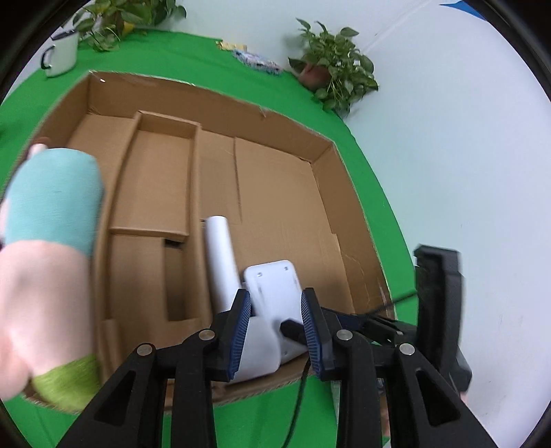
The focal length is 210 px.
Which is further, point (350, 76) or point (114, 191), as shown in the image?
point (350, 76)

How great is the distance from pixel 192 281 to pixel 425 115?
0.880 meters

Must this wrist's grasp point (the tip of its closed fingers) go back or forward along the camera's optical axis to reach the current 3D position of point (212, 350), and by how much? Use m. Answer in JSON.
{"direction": "back", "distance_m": 0.059}

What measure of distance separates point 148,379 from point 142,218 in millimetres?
151

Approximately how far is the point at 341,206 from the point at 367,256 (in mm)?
105

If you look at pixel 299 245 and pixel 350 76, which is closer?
pixel 299 245

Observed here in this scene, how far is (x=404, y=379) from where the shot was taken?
0.050 metres

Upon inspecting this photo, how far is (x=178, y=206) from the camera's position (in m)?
0.189

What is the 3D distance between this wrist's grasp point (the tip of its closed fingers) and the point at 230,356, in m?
0.063

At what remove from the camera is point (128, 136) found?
163mm

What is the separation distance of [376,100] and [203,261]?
0.977m

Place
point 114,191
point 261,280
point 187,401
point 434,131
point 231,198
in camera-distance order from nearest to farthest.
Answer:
point 187,401, point 114,191, point 261,280, point 231,198, point 434,131

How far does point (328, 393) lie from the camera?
23.6 cm

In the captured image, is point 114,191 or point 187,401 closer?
point 187,401

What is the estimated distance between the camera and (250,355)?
0.155 m

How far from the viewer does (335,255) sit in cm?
35.5

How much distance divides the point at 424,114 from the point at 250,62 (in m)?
0.677

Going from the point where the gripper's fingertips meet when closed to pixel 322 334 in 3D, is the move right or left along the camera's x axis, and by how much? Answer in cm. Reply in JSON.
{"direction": "right", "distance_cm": 2.0}

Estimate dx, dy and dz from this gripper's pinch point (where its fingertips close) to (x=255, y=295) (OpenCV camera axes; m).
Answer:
(-0.019, 0.023, 0.080)

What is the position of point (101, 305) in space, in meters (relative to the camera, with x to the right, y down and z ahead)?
(-0.117, 0.045, 0.103)

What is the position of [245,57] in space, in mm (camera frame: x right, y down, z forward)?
(-106, -679, 572)

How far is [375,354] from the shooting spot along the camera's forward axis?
6.9cm

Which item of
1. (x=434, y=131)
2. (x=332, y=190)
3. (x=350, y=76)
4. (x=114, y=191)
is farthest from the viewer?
(x=350, y=76)

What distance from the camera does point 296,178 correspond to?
389 mm

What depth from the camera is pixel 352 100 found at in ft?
2.435

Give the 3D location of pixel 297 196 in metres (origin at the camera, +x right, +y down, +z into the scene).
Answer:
(0.041, -0.074, 0.367)

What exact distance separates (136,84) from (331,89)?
0.815 metres
